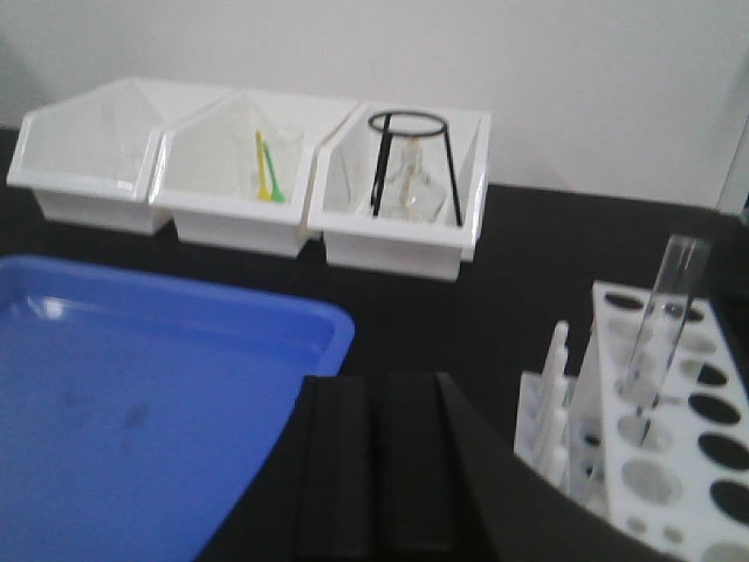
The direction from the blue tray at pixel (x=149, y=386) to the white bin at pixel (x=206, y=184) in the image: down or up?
up
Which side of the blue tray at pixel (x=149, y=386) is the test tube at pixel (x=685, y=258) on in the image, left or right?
right
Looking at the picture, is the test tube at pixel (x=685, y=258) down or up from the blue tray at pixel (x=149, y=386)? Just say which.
up
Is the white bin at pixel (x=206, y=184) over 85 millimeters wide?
Yes.
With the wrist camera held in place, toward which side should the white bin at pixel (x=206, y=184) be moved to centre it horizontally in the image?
right
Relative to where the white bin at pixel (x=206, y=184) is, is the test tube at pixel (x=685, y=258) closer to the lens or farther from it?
closer
